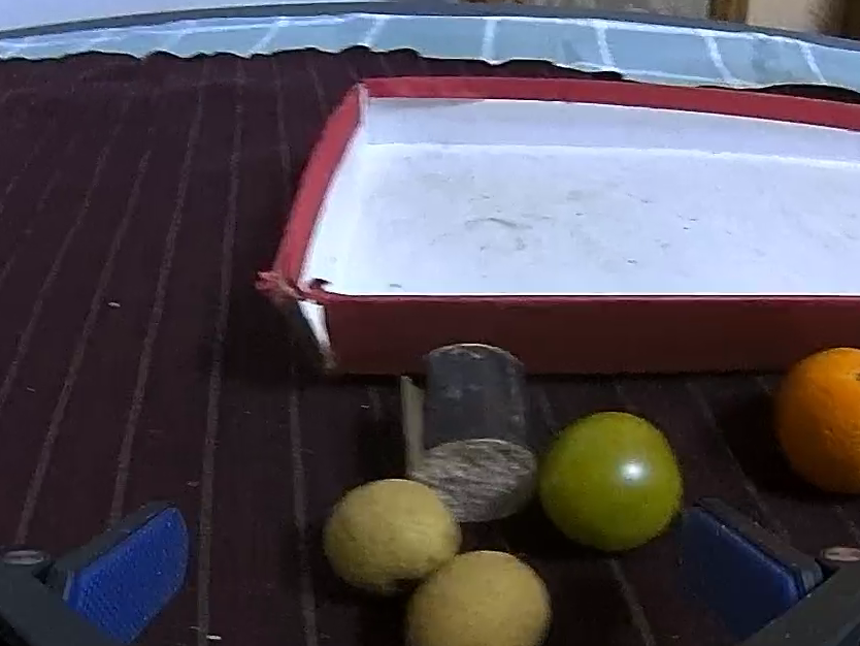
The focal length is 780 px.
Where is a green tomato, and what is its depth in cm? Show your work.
Pixel: (612, 485)
Endpoints: (546, 514), (673, 450)
Span in the image = √((673 − 546)² + (514 − 450)²) = 142 px
Real span ≈ 3.4 cm
Depth = focal length × real span / span in the image = 780 × 3.4 / 142 = 18.7 cm
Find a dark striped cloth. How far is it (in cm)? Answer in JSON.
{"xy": [17, 331], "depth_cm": 25.6}
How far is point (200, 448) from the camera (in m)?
0.21
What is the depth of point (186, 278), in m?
0.29
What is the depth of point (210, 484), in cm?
20.1
